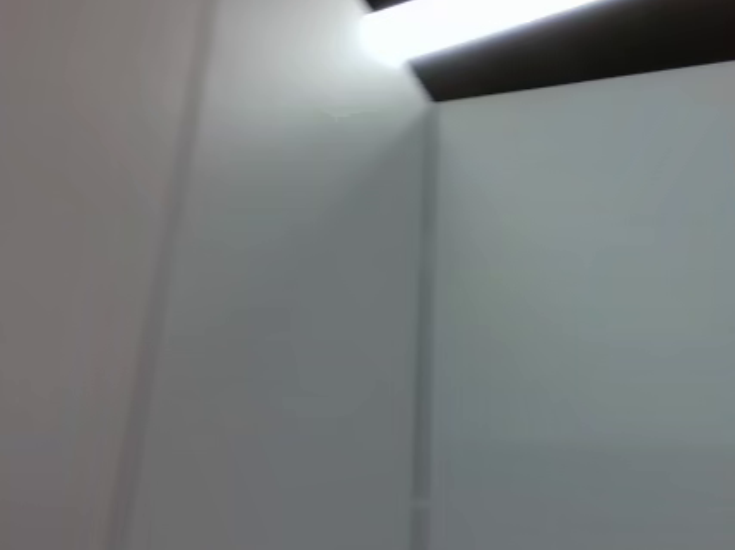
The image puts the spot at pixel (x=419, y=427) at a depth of 0.981 metres.
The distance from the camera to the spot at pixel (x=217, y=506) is 0.672 metres.
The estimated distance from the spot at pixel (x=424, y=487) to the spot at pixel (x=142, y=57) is 0.484 metres.
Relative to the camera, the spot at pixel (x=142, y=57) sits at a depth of 0.671 metres.
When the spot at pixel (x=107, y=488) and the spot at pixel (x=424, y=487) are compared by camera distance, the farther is the spot at pixel (x=424, y=487).
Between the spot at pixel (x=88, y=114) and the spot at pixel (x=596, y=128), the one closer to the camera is the spot at pixel (x=88, y=114).
